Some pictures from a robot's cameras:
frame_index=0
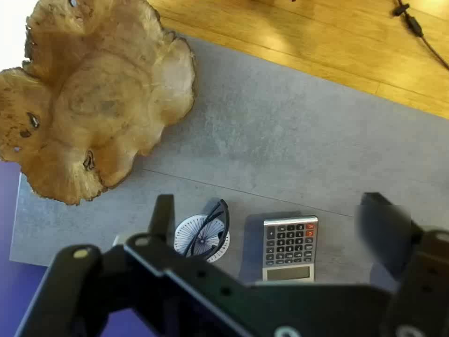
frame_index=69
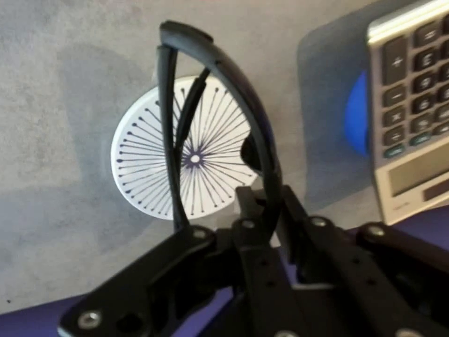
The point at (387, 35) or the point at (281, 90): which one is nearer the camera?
The point at (387, 35) is in front.
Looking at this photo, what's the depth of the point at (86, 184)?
That's 21.6 centimeters.
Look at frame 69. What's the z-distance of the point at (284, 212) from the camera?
Looks like 14.8 centimeters.
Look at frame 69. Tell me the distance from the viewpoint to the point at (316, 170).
Roughly 27.9 centimeters.
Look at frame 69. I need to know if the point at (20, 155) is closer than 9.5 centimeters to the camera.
No
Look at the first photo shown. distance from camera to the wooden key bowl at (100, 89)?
I'd estimate 48.1 centimeters.
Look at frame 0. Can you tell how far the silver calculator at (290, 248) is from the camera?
The depth is 61.8 centimeters.
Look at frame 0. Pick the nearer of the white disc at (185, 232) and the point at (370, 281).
The white disc at (185, 232), it seems.
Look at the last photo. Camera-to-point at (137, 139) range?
Somewhere near 20.5 centimeters.
